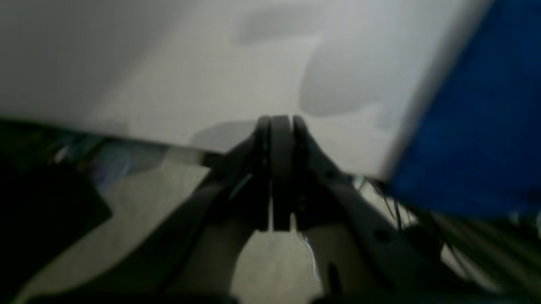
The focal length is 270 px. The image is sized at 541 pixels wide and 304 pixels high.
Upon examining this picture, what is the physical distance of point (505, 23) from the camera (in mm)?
135

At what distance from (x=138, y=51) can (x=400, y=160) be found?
0.483ft

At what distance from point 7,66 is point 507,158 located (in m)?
0.271

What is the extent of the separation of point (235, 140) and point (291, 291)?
1.195 metres

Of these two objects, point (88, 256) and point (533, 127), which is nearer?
point (533, 127)

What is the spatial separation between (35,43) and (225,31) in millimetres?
84

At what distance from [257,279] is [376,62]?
1.163m

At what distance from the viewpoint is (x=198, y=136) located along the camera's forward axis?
0.138 metres

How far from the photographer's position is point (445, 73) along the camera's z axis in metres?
0.140

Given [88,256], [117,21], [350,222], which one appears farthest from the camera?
[88,256]

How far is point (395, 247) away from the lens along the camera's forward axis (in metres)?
0.060

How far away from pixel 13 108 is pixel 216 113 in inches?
3.63

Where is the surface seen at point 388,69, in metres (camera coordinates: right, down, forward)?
(0.061, -0.043, 0.136)

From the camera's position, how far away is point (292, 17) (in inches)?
4.95

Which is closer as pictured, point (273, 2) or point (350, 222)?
point (350, 222)

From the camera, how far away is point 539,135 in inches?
6.19

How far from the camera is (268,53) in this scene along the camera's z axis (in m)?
0.130

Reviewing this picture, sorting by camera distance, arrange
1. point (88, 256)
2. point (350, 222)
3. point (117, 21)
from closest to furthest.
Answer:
1. point (350, 222)
2. point (117, 21)
3. point (88, 256)

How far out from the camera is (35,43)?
12.1 centimetres

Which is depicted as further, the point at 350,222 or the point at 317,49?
the point at 317,49

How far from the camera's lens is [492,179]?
164 millimetres

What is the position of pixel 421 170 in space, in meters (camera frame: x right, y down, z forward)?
(0.089, 0.011, 0.157)

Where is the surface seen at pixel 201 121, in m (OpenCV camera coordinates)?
(-0.035, -0.015, 0.136)
